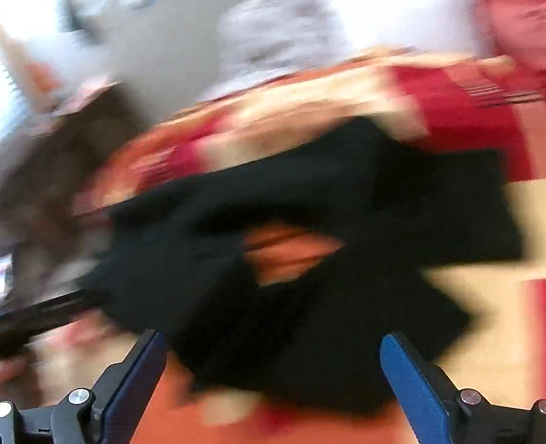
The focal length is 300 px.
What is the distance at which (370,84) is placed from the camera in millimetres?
402

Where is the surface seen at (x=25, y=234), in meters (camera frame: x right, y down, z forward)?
(-1.767, 0.035, 1.624)

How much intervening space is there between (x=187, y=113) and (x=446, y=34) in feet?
2.34

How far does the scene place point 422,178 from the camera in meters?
0.25

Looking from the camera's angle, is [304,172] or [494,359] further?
[304,172]

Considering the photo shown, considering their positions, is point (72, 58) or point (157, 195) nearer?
point (157, 195)

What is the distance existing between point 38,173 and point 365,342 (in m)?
1.62

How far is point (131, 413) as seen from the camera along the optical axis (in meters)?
0.07

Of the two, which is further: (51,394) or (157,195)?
(157,195)

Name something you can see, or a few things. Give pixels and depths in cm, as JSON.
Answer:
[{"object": "pants", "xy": [314, 277], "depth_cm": 25.1}]

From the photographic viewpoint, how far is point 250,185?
0.32m

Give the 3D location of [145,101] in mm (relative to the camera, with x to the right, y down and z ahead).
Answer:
(-777, -763, 1648)

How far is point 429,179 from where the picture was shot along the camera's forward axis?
9.67 inches

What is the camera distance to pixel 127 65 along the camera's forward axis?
1.47m

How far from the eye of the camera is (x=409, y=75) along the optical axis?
0.39 meters

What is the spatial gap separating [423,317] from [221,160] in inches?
12.67

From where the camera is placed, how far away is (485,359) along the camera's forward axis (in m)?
0.15

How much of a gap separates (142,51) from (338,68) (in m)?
1.41
